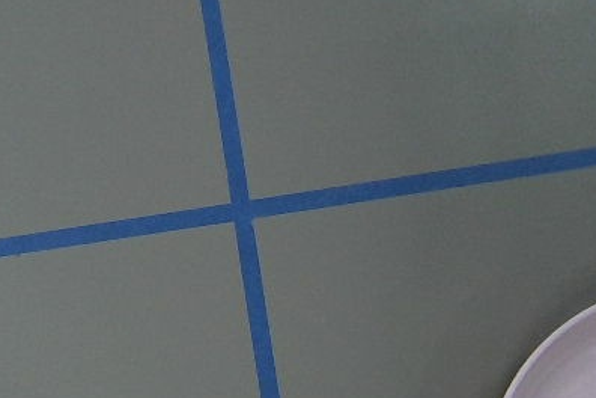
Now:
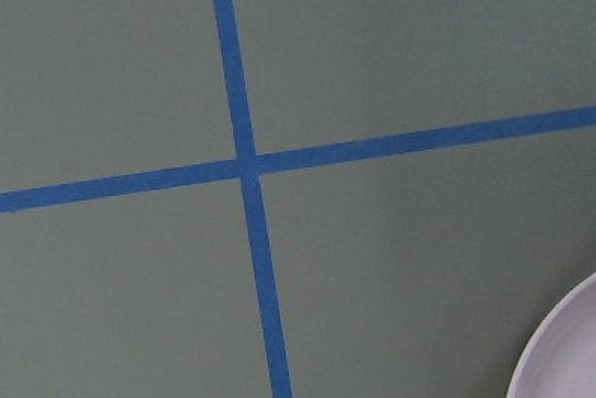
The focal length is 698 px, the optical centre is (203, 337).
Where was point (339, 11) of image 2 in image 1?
[330, 59]
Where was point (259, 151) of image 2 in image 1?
[253, 197]
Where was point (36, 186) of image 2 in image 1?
[40, 230]
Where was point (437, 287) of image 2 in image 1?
[425, 326]
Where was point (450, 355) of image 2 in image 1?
[438, 391]
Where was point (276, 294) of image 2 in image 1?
[269, 333]
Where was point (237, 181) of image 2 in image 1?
[231, 225]
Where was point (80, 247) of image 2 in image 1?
[81, 289]
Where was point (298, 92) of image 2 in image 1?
[291, 138]
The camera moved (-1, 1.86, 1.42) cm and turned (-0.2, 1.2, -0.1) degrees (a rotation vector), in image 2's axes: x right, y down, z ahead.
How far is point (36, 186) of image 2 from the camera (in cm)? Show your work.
Same point in image 1: (40, 230)
Lens distortion: small
With the camera's turn undone = (40, 230) rotated by (0.2, -1.2, 0.1) degrees = (25, 227)
Disparity in y = 227 - 186 = 41 px
Pixels from centre = 227 - 337 = -110 px
Depth = (focal length × move down - pixels from centre × move ahead) / disparity = (698 × 1.86 - (-110) × 1.42) / 41 = (1298.28 - (-156.2)) / 41 = 1454.48 / 41 = 35.5 cm
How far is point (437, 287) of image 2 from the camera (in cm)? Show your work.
Same point in image 1: (425, 326)
Lens distortion: small
With the camera's turn undone = (425, 326) rotated by (0.2, -1.2, 0.1) degrees = (409, 324)
Disparity in y = 324 - 287 = 37 px
Pixels from centre = 324 - 337 = -13 px
Depth = (focal length × move down - pixels from centre × move ahead) / disparity = (698 × 1.86 - (-13) × 1.42) / 37 = (1298.28 - (-18.46)) / 37 = 1316.74 / 37 = 35.6 cm
